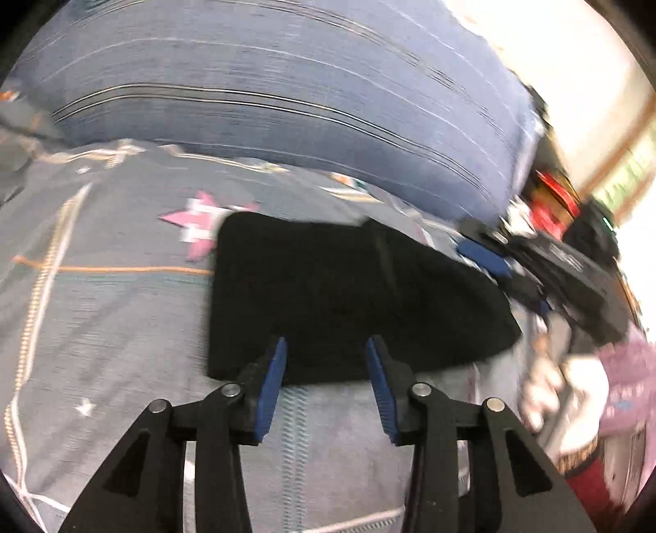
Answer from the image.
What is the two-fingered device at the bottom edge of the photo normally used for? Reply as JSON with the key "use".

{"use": "grasping and holding objects"}

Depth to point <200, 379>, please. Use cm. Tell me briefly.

Roughly 14 cm.

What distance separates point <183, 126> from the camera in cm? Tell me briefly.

Depth: 26 cm.

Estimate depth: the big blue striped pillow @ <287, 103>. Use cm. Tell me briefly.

That's 29 cm.

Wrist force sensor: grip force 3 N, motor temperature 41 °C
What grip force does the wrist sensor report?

The reported grip force is 3 N.

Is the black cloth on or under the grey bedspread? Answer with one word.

On

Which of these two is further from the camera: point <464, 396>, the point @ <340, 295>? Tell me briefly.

That's point <464, 396>.

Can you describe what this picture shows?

A gripper with two blue-tipped fingers is reaching toward a folded black cloth lying on a grey patterned bedspread, with a blue striped fabric object behind it and a hand holding another black device on the right.

